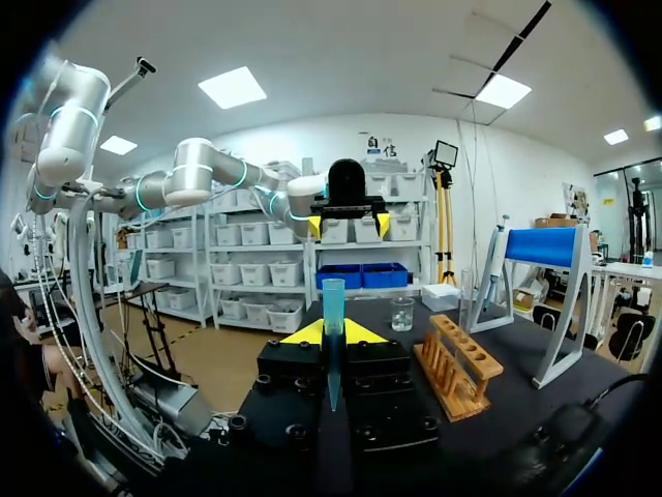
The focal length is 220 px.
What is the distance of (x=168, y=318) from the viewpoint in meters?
2.221

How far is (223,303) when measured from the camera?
7.210 feet

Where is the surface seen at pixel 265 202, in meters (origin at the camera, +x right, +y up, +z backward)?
(-0.265, 0.149, -0.788)

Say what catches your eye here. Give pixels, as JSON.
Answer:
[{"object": "rack", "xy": [460, 362]}]

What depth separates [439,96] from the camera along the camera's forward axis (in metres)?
1.971

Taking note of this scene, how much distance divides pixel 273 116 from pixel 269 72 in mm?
880

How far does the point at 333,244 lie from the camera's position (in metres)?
1.985

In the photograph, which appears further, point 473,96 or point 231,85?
point 473,96

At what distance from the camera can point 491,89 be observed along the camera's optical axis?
4.975ft

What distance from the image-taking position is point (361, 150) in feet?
8.273

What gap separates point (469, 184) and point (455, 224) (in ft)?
1.912

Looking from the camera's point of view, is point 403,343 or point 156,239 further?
point 156,239

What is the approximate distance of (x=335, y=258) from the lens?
255.0 cm

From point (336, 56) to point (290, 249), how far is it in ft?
6.302

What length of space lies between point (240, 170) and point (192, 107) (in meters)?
2.328

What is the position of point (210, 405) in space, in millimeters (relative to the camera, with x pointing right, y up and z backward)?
(-789, -1032, -912)

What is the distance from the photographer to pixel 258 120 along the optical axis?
8.327 ft

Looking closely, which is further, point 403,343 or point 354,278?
point 354,278
